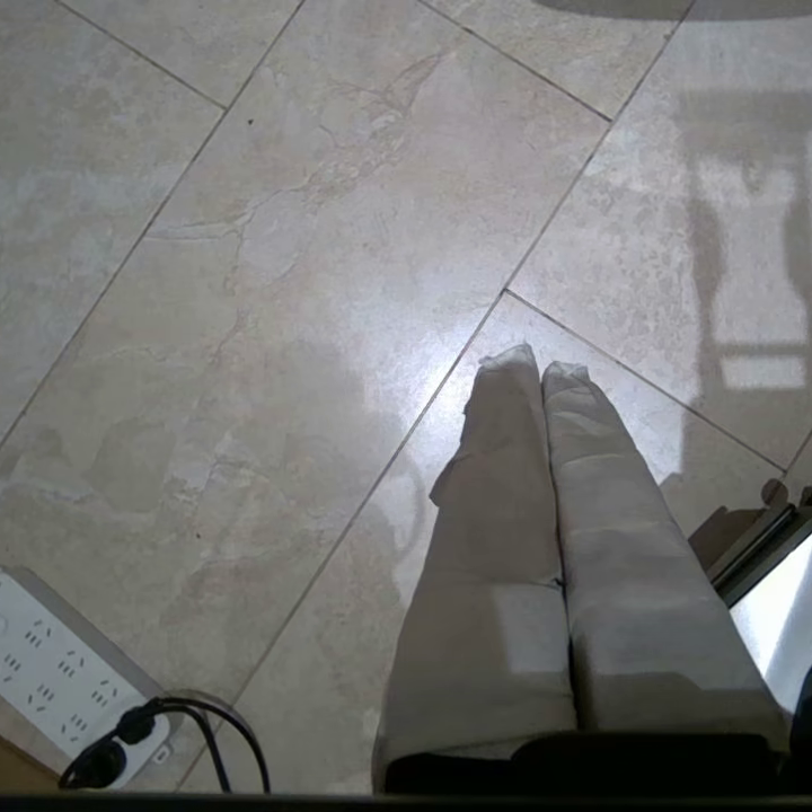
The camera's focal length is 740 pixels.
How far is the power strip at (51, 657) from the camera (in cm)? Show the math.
True span ~ 10.1 cm
Edge pixels: (11, 703), (86, 619)
Apparent span = sqrt((86 - 11)**2 + (703 - 619)**2) = 113 px
Depth = focal length * true span / apparent span = 740 * 10.1 / 113 = 66.1 cm
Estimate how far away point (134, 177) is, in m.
0.731
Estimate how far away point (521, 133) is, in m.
0.737
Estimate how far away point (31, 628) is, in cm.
68.4
